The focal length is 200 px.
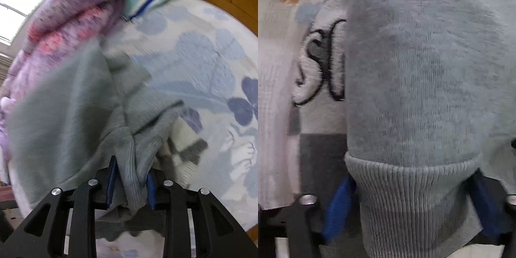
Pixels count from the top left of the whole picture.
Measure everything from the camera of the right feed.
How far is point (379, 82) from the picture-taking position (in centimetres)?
9.4

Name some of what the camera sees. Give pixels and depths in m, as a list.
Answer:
- folded grey sweater [437,68]: 0.089 m
- checkered grey-and-white garment [318,68]: 0.151 m

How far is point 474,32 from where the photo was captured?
0.283 feet

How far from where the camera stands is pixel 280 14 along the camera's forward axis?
0.875ft

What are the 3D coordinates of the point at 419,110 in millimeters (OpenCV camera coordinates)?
(15, -9, 90)

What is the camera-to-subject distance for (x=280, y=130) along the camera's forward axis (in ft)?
0.87

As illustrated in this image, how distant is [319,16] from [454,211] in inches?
7.62

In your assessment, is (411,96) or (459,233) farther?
(459,233)

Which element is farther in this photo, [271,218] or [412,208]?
[412,208]

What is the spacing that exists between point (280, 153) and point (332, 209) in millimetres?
222

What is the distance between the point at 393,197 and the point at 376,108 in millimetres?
45

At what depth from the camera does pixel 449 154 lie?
0.295ft

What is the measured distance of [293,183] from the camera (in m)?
0.26

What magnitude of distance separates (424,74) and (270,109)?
0.866ft

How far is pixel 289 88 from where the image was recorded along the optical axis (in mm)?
282

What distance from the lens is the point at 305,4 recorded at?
292 millimetres

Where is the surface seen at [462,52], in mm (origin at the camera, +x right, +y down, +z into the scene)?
(36, -37, 88)

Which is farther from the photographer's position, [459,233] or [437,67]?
[459,233]
